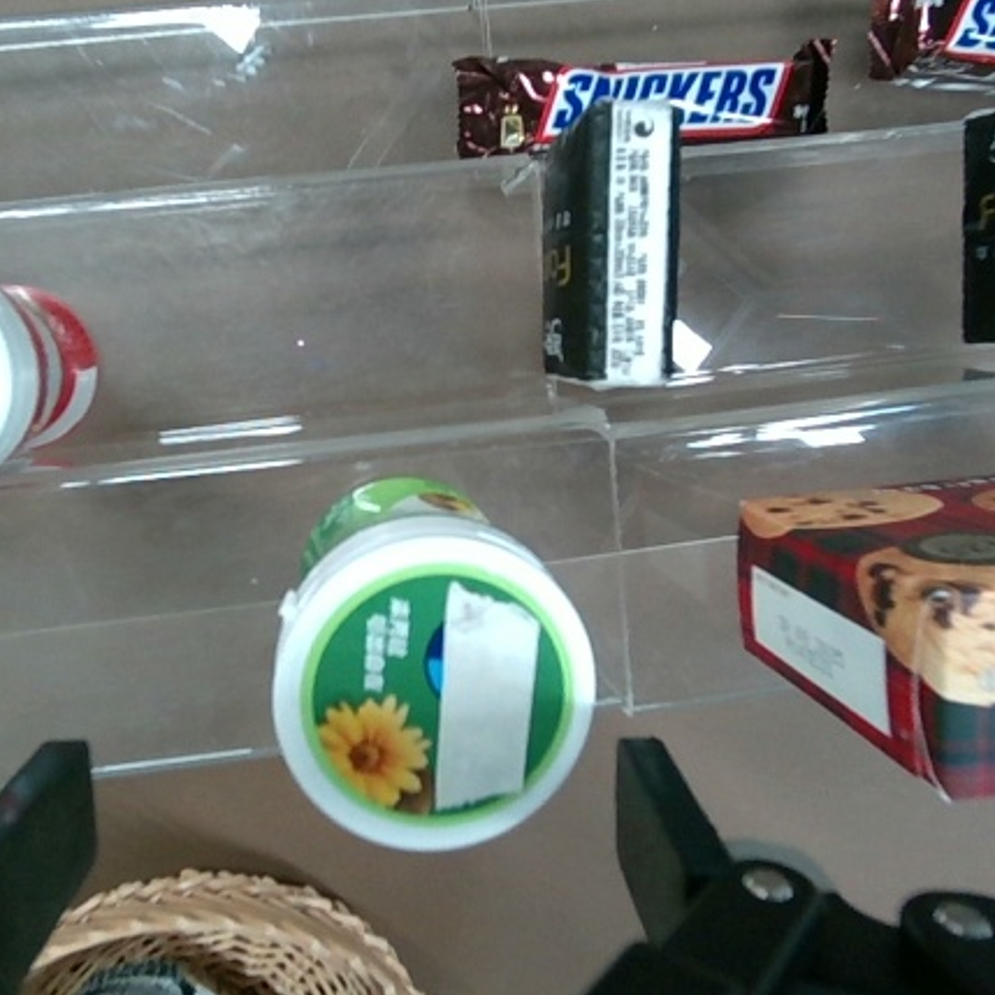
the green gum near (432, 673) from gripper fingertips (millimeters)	22
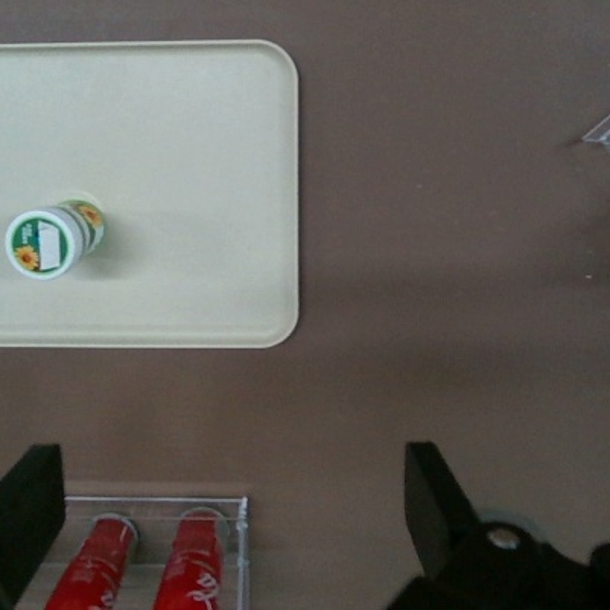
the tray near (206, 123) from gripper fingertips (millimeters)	387
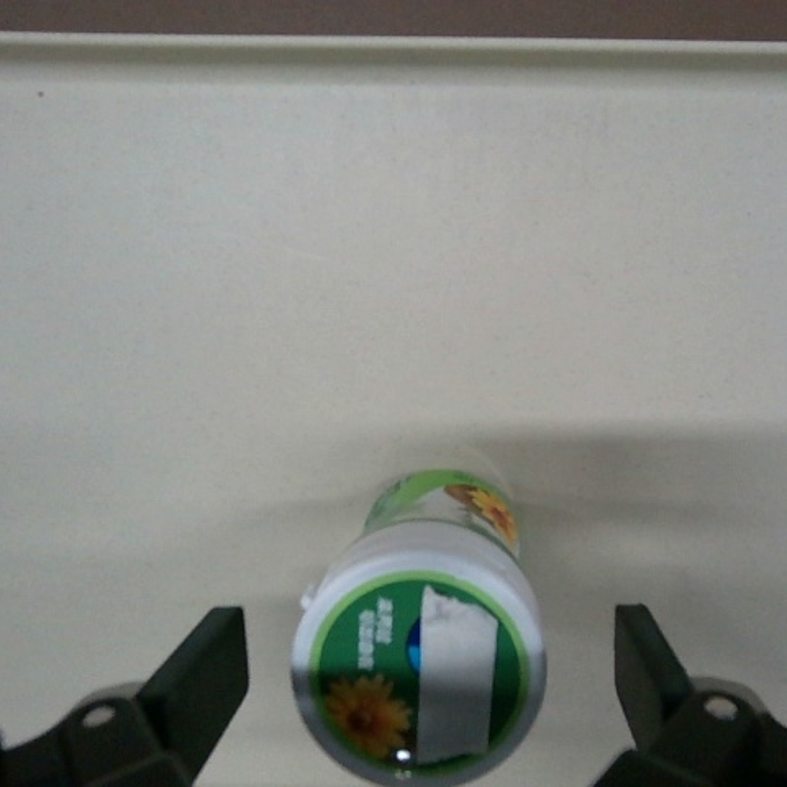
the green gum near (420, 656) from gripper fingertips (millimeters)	24
